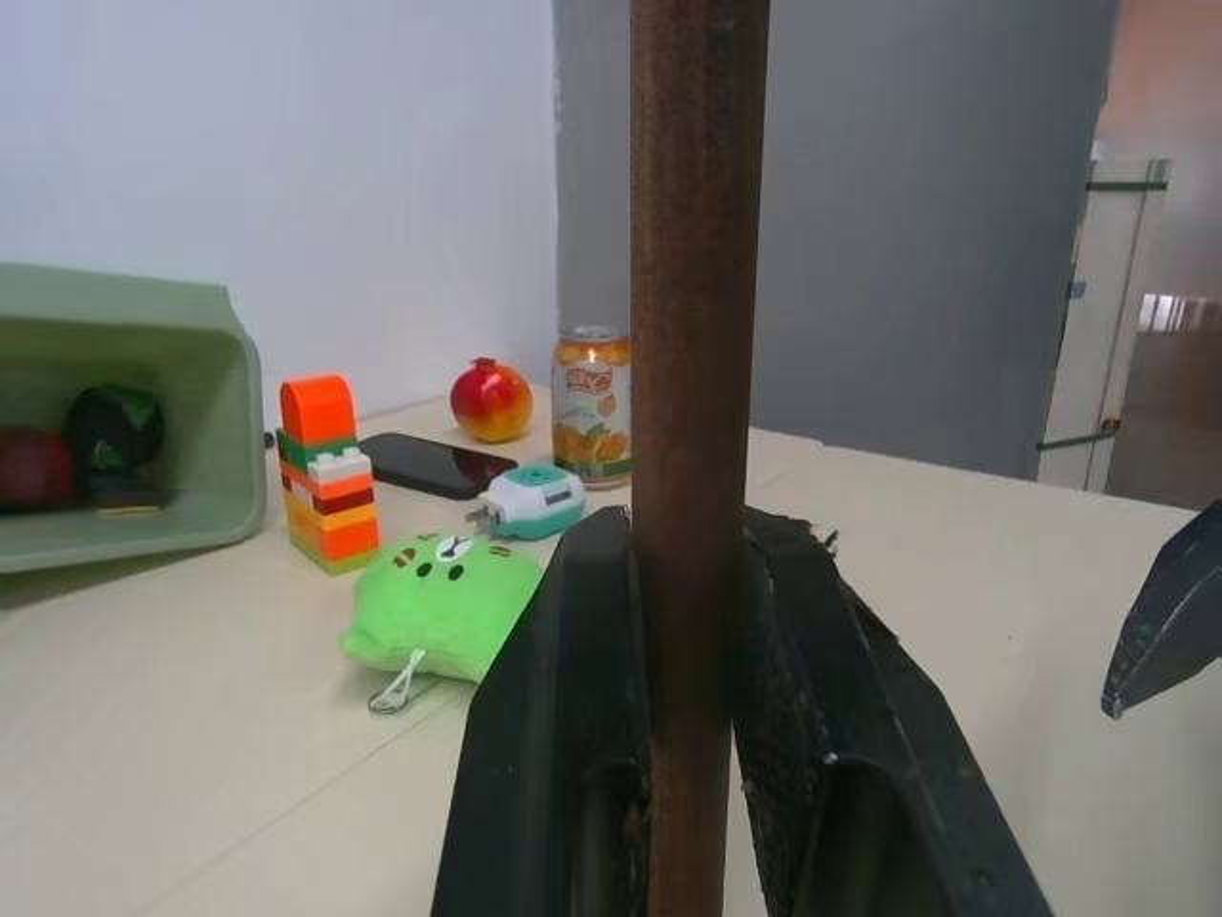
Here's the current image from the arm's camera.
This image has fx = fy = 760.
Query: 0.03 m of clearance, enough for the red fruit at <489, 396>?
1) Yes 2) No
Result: 2) No
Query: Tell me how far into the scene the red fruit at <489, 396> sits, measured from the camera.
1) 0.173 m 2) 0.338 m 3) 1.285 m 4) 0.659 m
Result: 4) 0.659 m
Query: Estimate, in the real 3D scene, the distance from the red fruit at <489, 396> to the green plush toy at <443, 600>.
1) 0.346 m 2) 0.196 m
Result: 1) 0.346 m
